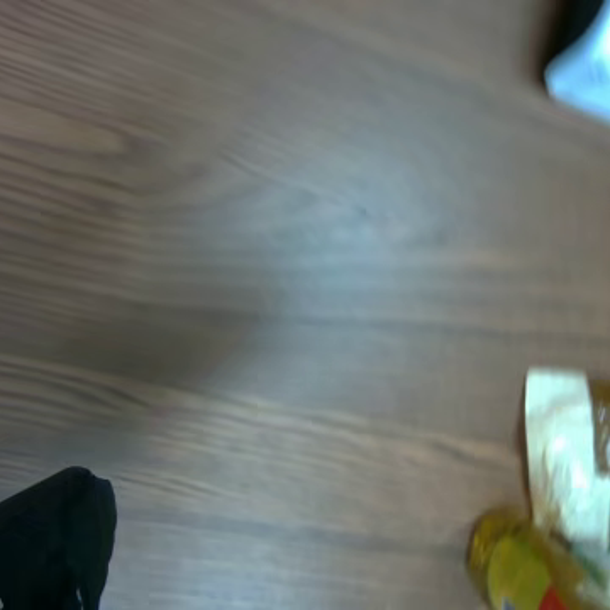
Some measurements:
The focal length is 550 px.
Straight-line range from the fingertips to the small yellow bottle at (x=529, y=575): 26.5 centimetres.
